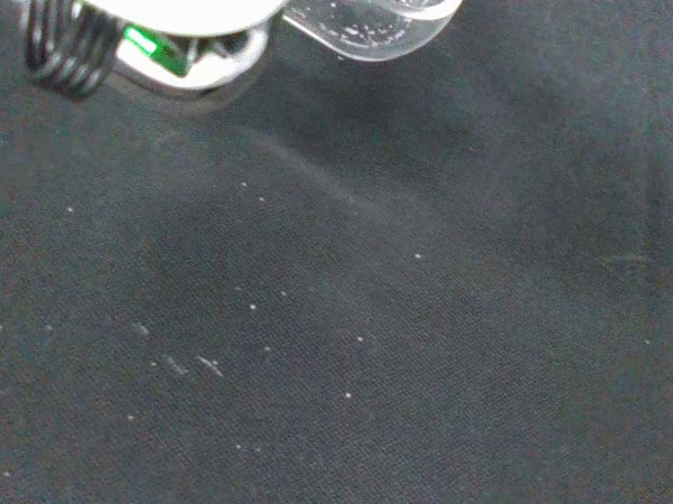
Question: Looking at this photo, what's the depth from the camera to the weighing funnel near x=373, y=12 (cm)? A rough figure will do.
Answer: 16

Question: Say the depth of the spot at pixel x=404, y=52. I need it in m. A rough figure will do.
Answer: 0.17

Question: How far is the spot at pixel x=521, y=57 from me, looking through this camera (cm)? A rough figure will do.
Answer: 18

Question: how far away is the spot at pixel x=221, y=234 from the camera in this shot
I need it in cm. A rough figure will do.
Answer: 14

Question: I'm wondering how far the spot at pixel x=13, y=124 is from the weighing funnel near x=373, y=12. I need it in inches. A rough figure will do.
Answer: 3

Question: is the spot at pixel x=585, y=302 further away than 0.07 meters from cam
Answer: yes

